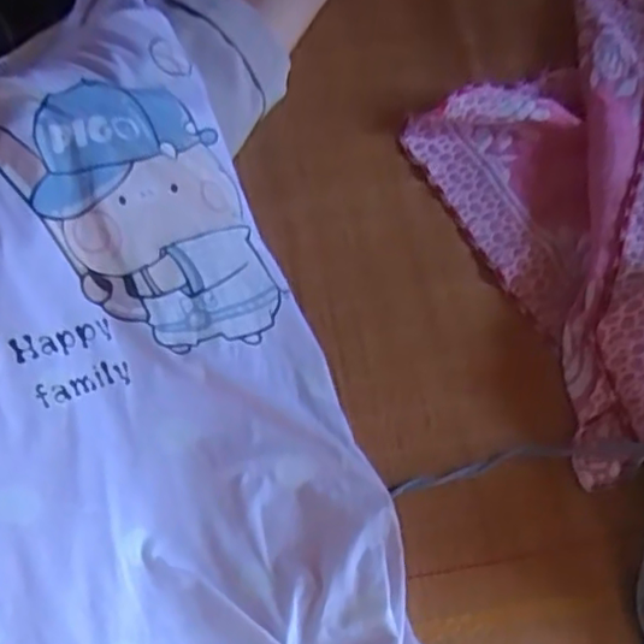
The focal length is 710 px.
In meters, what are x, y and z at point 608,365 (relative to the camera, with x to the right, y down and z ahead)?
(0.215, 0.040, 0.572)

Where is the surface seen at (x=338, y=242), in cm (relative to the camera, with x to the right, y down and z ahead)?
(1.1, -5.6, 62.1)

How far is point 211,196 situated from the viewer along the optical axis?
1.891 feet

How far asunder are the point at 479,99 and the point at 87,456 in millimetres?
452

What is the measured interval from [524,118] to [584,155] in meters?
0.062

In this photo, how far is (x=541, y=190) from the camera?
0.666 metres

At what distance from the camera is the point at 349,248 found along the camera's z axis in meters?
0.620

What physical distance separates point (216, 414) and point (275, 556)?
0.116m

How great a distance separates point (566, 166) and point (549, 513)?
0.968ft

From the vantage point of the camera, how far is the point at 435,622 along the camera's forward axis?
0.505m

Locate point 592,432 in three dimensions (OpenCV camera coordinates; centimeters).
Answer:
(20.7, 9.1, 56.8)

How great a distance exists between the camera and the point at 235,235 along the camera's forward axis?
0.579m

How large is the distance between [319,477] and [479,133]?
346 millimetres

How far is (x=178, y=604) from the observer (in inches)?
18.15

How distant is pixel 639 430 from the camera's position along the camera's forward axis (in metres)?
0.573

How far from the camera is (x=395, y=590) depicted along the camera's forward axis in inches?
19.12

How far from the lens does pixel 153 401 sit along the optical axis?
0.523 meters

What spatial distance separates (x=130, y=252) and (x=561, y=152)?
1.239 feet
